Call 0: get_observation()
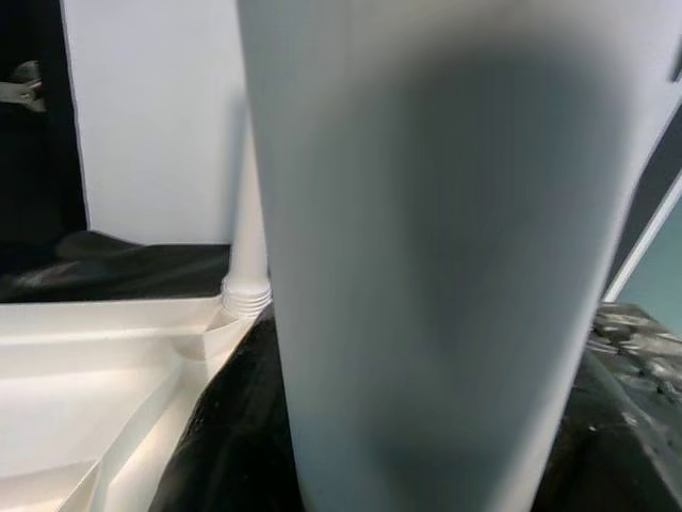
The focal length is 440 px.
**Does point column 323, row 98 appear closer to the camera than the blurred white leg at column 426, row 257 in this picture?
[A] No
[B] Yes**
[A]

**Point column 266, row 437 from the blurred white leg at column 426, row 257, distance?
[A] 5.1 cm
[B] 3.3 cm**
[B]

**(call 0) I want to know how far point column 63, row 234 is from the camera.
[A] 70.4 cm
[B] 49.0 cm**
[B]

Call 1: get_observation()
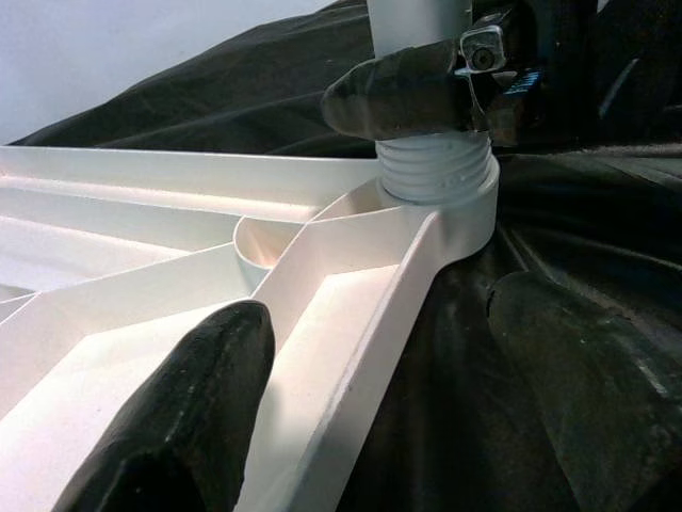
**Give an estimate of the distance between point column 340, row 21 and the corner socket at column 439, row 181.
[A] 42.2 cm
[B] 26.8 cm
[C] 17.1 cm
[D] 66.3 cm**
[A]

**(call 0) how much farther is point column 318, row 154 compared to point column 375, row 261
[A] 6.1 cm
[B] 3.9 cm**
[B]

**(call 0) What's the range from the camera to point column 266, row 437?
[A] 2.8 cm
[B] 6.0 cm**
[B]

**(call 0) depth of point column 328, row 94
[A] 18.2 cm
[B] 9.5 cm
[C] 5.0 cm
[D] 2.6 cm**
[B]

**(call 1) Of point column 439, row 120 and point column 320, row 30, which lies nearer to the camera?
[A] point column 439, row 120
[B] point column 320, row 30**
[A]

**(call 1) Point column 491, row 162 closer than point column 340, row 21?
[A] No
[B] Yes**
[B]

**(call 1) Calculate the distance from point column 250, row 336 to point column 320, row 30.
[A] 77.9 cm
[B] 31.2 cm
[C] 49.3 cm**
[C]

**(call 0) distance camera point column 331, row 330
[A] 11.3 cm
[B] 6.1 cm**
[B]

